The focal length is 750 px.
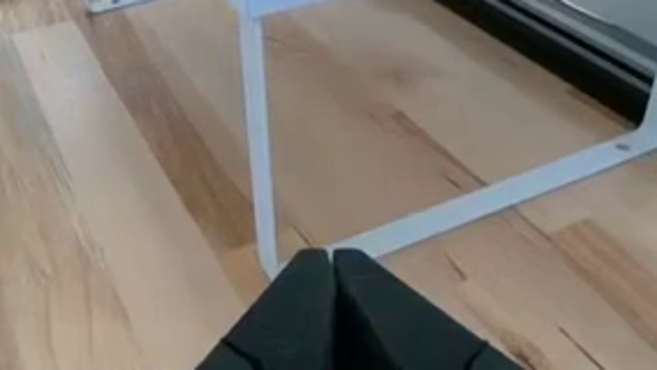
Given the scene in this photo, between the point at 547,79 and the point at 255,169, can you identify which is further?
the point at 547,79

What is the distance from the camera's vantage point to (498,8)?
47.0 cm

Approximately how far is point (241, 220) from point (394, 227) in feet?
0.226

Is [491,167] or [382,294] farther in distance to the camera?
[491,167]

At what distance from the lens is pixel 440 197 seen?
1.158ft

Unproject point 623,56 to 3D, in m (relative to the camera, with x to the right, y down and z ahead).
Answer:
(0.156, -0.069, 0.410)

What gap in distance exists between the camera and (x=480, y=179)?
0.363 m

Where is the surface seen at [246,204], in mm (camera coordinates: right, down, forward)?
(-39, 9, 351)

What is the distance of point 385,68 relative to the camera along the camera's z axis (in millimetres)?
446

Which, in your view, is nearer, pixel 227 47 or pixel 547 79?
pixel 547 79

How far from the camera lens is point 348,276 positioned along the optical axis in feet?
0.309

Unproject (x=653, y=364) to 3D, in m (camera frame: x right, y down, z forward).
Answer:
(0.115, 0.064, 0.280)

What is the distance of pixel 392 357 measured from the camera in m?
0.073

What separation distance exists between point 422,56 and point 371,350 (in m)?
0.391

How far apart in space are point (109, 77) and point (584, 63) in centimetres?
27.4

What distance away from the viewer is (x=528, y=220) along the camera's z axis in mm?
341

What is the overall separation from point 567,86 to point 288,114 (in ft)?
0.514

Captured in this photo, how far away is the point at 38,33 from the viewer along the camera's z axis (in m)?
0.491

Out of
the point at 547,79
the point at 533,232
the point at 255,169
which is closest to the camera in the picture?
the point at 255,169

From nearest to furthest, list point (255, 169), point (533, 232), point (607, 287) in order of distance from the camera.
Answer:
point (255, 169)
point (607, 287)
point (533, 232)

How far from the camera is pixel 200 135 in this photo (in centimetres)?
39.5

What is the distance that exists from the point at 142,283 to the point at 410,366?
0.256m

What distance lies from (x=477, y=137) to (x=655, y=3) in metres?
2.327
